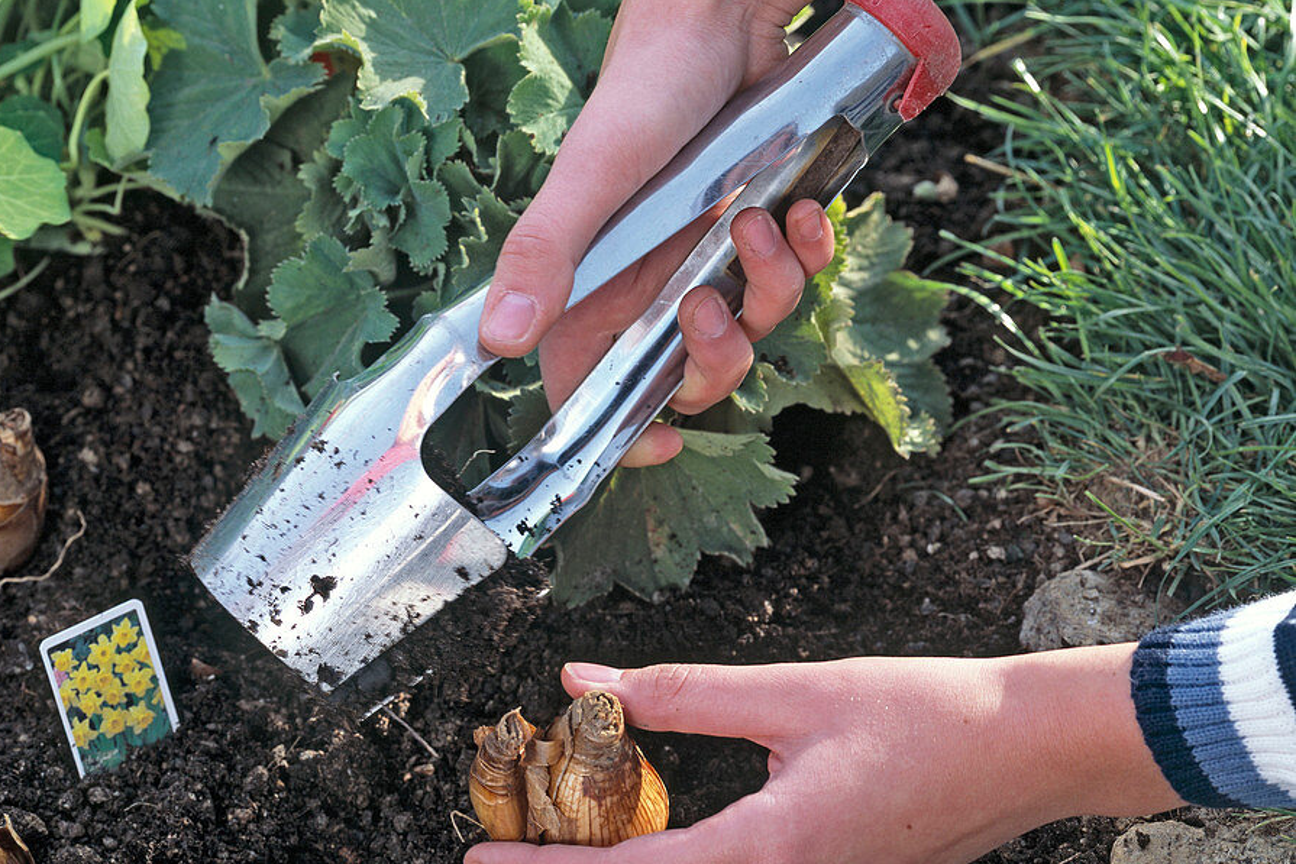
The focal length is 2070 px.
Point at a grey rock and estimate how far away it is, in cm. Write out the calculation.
Pixel: (1091, 611)
Endpoints: (1025, 618), (1180, 604)
Apparent span = sqrt((1180 - 1025)^2 + (618 - 604)^2) = 156 px
Real span ≈ 5.0 cm
Depth = focal length * real span / apparent span = 2070 * 5.0 / 156 = 66.3 cm
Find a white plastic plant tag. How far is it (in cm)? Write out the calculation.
Pixel: (110, 686)
Endpoints: (103, 611), (115, 766)
Apparent span = sqrt((115 - 103)^2 + (766 - 611)^2) = 155 px
Real span ≈ 4.9 cm
Depth = focal length * real span / apparent span = 2070 * 4.9 / 155 = 65.4 cm
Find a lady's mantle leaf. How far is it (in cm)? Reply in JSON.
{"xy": [216, 75], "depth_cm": 74.2}
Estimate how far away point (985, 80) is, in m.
0.85
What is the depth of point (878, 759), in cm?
55.8
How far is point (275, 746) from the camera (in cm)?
67.0
